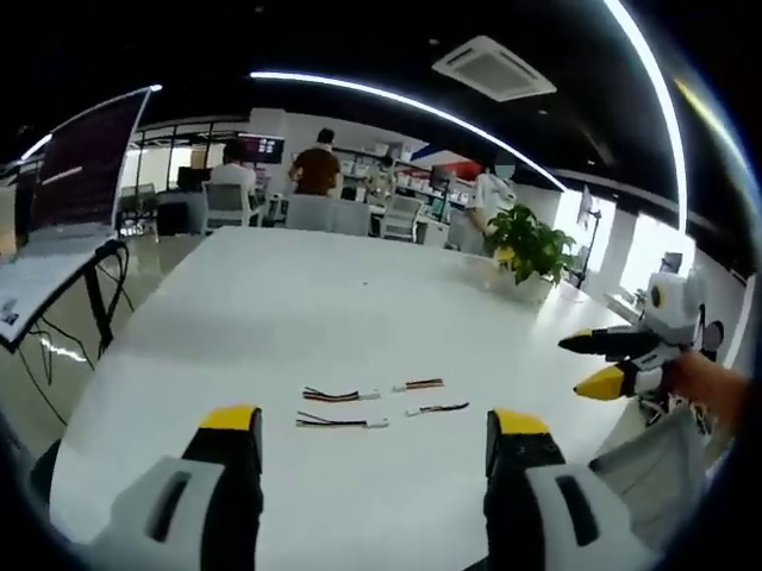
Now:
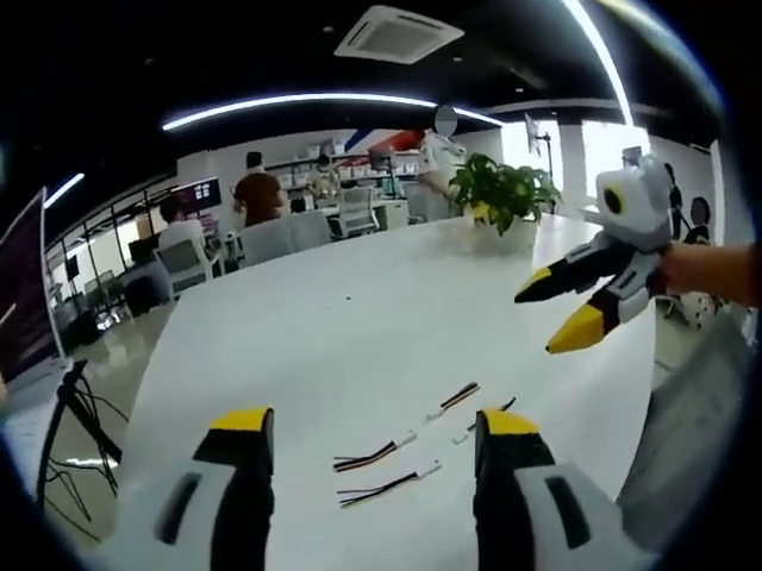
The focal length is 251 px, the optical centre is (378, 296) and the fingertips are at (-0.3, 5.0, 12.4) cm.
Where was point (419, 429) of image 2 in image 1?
[383, 393]
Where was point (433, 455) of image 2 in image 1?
[385, 414]
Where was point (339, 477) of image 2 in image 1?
[304, 402]
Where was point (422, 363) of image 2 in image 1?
[405, 350]
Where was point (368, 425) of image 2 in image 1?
[343, 374]
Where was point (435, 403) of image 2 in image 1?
[402, 381]
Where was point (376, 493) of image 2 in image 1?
[328, 424]
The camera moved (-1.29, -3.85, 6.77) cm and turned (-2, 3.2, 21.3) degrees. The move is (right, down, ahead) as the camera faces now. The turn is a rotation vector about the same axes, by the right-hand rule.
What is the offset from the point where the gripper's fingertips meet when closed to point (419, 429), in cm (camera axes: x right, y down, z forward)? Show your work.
In image 1: (383, 393)
Lens distortion: too large to triangulate
Estimated depth ≈ 24.3 cm
Right of the camera ≈ 4.5 cm
Down from the camera ≈ 14.5 cm
Offset = (right, down, depth) - fingertips = (4.5, 14.5, 24.3) - (-0.3, 5.0, 12.4) = (4.8, 9.5, 11.9) cm
Between the fingers? no
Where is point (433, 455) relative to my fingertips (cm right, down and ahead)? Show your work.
In image 1: (385, 414)
Lens distortion: too large to triangulate
Estimated depth ≈ 21.1 cm
Right of the camera ≈ 5.6 cm
Down from the camera ≈ 15.9 cm
Offset = (right, down, depth) - fingertips = (5.6, 15.9, 21.1) - (-0.3, 5.0, 12.4) = (5.9, 10.9, 8.7) cm
Between the fingers? no
